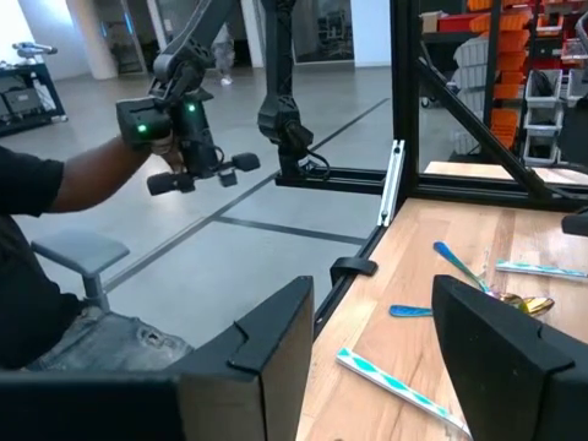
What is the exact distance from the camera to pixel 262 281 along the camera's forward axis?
194.0 cm

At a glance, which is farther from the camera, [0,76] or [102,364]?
[0,76]

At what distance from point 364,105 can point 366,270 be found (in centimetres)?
408.4

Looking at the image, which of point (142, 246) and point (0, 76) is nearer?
point (142, 246)

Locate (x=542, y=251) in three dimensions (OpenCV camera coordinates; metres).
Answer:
(0.337, 0.042, 0.505)

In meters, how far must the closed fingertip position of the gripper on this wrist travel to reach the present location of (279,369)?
0.04

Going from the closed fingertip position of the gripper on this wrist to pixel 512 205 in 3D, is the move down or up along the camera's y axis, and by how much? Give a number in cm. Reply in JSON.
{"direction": "up", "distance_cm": 4.4}

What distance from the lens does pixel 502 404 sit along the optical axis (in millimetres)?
67

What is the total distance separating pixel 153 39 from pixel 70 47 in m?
1.11

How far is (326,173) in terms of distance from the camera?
0.80 meters

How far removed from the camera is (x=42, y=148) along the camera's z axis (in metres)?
4.07

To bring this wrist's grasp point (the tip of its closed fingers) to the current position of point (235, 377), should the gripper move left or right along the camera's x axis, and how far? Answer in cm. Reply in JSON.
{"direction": "left", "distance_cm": 2.9}

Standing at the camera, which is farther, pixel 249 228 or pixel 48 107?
pixel 48 107

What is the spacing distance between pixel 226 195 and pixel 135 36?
4415 mm

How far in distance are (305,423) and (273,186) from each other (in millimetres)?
2653

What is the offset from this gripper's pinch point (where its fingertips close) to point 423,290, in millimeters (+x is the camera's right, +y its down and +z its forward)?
(139, 68, 369)

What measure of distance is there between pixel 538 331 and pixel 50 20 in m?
6.96

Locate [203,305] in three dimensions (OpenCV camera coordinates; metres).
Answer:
(-0.403, 0.387, 1.845)

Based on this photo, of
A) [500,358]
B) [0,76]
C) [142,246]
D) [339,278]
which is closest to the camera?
[500,358]

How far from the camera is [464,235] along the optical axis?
0.57 metres

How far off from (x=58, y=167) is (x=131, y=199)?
101.80 inches

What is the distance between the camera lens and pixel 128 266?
2.25 metres

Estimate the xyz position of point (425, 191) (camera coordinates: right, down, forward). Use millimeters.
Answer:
(234, -51, 685)

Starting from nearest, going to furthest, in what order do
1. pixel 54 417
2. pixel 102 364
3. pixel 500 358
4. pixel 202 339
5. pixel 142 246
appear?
pixel 54 417 → pixel 500 358 → pixel 102 364 → pixel 202 339 → pixel 142 246

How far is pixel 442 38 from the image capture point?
2919mm

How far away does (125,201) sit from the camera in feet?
10.21

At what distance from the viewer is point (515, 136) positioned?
7.562 ft
